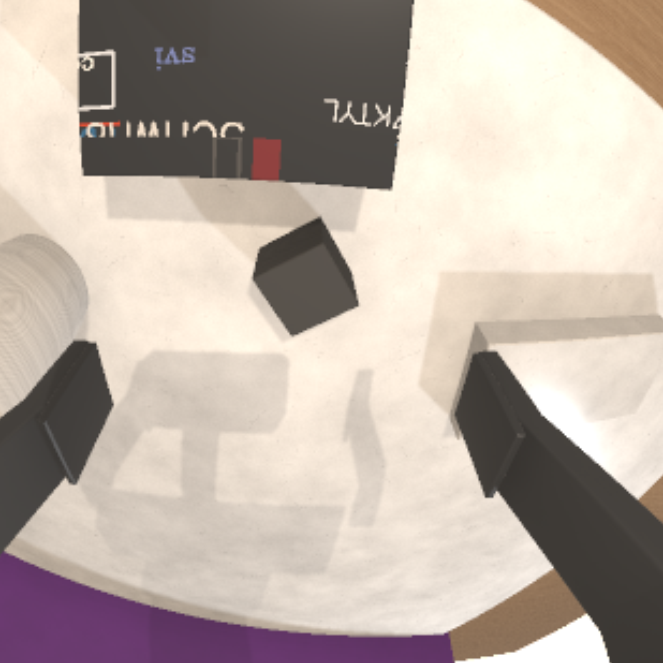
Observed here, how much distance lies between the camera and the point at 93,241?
185mm

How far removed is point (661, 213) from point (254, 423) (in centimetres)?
28.1

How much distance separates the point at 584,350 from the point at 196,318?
216mm

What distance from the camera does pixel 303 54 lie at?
10.8cm

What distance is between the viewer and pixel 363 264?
0.202 metres

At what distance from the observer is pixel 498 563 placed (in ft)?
1.396

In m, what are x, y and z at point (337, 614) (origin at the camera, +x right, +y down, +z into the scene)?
(0.015, 0.380, 0.486)

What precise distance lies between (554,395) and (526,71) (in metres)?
0.180

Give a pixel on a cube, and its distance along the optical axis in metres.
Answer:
(305, 277), 0.168 metres

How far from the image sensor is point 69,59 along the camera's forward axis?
5.28 inches

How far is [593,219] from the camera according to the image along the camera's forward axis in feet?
0.639

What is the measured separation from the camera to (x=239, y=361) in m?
0.231

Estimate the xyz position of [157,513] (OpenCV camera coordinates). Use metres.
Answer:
(-0.144, 0.161, 0.324)

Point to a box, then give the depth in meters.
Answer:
[243,67], 0.109 meters

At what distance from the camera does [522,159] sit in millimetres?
175
